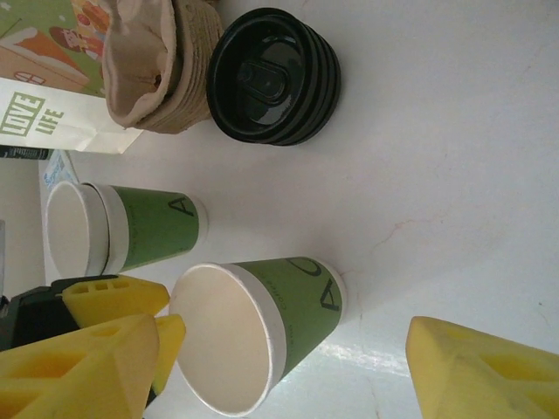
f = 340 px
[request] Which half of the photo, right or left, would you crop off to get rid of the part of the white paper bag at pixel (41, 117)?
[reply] left
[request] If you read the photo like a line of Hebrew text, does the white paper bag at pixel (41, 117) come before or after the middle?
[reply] after
